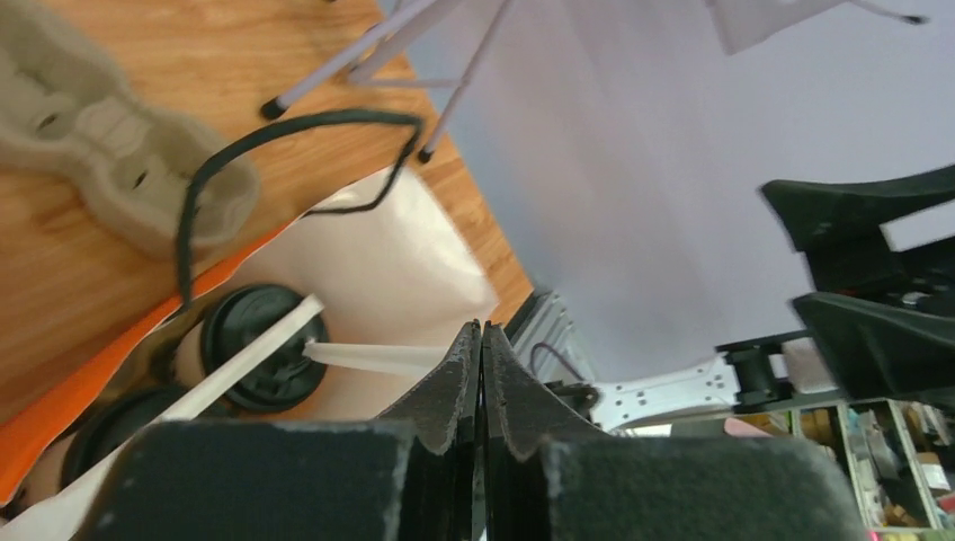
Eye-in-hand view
Input: How far ahead, along the approach direction, is the lids located at (x=241, y=320) from the gripper fingers in meters? Tell me briefly.
Output: Looks like 0.094 m.
Input: so is the lids located at (x=241, y=320) left of the tool tip or what
Reply YES or NO.
Output: YES
